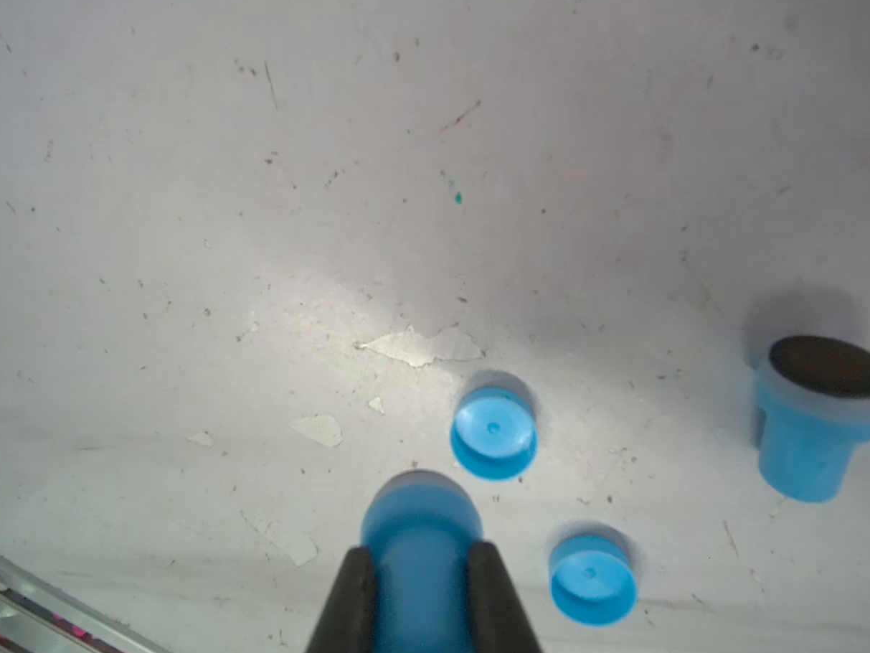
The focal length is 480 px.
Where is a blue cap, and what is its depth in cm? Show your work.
Position in the image: (495, 425)
Endpoints: (494, 387), (494, 480)
Apparent size = 480 − 387 = 93 px
Real size ≈ 2.8 cm
Depth = focal length × real size ÷ apparent size = 480 × 2.8 ÷ 93 = 14.5 cm
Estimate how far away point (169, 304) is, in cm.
16.3
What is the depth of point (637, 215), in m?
0.130
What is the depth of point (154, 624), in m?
0.203
